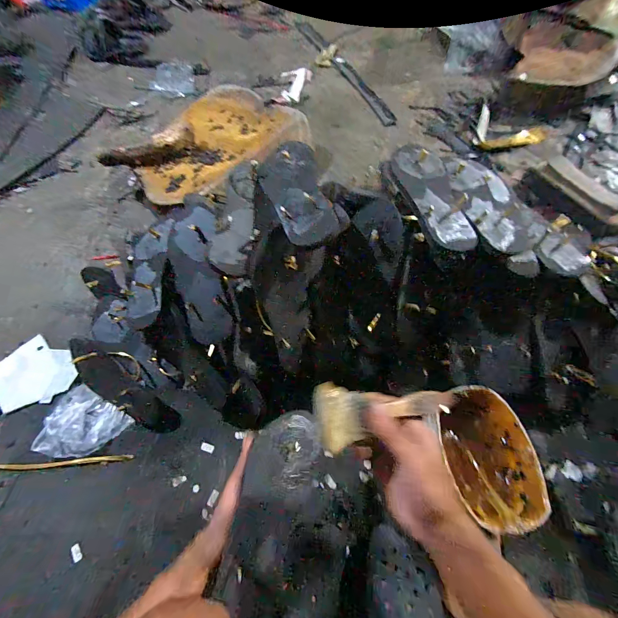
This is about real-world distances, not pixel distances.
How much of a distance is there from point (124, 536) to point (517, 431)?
0.669 metres

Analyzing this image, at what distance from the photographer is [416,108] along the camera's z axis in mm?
968

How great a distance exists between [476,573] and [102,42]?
1.762 metres

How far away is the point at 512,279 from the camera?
500mm

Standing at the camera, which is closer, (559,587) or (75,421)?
(559,587)

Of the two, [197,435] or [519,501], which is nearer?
[519,501]

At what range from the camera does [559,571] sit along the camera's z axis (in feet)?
1.465

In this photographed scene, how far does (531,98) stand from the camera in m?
0.904

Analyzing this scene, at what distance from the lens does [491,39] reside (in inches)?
37.78

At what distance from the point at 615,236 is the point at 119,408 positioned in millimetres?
1059

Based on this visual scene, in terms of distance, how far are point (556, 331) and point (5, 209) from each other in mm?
1439

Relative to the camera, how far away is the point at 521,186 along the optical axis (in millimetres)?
815

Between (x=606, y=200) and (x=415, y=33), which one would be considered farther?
(x=415, y=33)

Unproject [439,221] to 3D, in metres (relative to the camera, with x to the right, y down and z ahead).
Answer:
(0.191, -0.128, 0.447)

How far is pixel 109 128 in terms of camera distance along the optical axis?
1.040m

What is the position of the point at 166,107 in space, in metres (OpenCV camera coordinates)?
(-0.513, -0.724, 1.099)

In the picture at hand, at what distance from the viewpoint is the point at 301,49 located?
3.691 feet

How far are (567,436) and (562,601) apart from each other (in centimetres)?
22.7

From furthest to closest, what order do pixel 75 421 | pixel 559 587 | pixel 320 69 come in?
pixel 320 69 > pixel 75 421 > pixel 559 587

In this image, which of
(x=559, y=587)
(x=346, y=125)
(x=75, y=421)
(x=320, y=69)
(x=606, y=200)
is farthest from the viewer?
(x=320, y=69)

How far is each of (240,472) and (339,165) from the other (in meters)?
0.814

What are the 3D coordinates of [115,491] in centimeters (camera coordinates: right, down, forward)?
(-34.9, 32.9, 55.2)

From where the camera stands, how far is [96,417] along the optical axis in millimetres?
593
